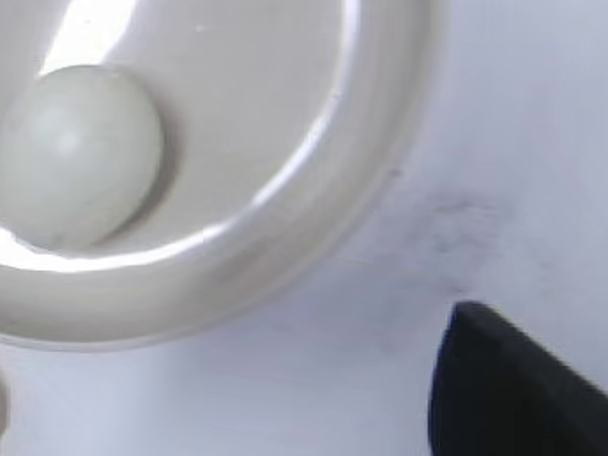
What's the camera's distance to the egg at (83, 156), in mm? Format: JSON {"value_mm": 250}
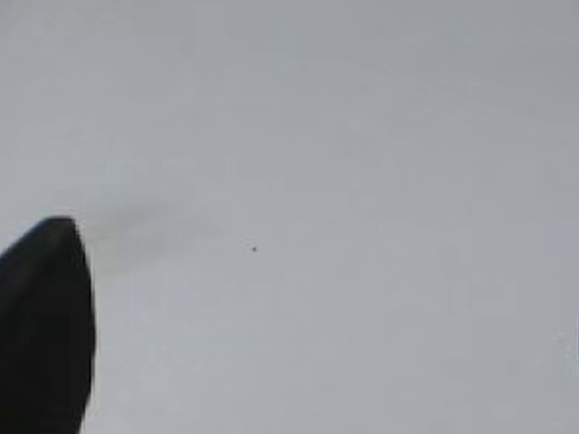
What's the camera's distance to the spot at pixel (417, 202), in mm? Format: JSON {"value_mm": 388}
